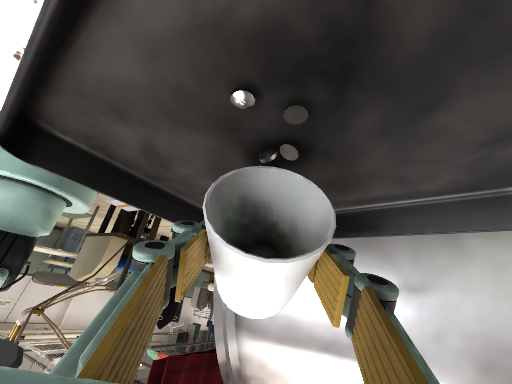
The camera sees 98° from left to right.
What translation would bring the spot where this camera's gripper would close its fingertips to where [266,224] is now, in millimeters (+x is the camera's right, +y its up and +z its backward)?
(6, 15, -29)

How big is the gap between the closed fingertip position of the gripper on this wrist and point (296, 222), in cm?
3.9

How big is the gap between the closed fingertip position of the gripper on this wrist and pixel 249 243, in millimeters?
48

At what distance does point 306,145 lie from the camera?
17.8cm

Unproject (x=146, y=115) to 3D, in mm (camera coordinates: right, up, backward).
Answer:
(-84, 59, -172)

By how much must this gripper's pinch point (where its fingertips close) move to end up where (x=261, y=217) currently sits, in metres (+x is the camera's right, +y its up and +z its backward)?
(0.001, 0.023, -0.024)

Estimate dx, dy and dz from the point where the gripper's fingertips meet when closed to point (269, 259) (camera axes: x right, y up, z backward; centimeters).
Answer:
(0.3, 1.2, 7.5)

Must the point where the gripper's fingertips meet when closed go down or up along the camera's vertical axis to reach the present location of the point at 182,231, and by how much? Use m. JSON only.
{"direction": "up", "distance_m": 0.019}

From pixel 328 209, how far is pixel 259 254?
0.105m

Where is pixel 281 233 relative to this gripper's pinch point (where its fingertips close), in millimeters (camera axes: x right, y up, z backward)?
(21, 7, -27)

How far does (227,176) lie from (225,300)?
0.349 feet

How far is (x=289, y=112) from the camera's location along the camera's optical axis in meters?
0.143

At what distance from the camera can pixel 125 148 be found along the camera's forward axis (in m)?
0.218

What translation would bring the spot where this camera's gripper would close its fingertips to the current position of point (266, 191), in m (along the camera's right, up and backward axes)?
(0.005, 0.048, -0.004)

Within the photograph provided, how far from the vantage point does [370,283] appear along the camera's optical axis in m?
0.116

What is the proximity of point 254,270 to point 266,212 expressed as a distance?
9.0cm

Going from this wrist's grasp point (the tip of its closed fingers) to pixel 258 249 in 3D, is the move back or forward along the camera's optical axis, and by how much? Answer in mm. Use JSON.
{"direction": "forward", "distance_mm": 44}

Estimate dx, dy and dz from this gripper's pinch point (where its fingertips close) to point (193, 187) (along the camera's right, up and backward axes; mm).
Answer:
(-81, 53, -81)

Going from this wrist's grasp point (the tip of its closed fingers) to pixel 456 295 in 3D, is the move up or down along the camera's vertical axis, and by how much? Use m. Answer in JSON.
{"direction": "down", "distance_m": 0.111}

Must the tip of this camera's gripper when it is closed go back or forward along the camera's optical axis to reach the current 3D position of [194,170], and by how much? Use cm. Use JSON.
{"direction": "forward", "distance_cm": 4.4}
